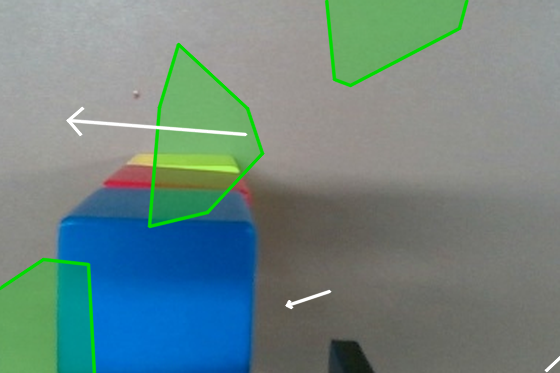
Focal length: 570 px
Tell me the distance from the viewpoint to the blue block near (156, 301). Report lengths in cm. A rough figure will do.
14cm.
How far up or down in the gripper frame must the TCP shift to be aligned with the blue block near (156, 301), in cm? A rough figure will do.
3cm up.
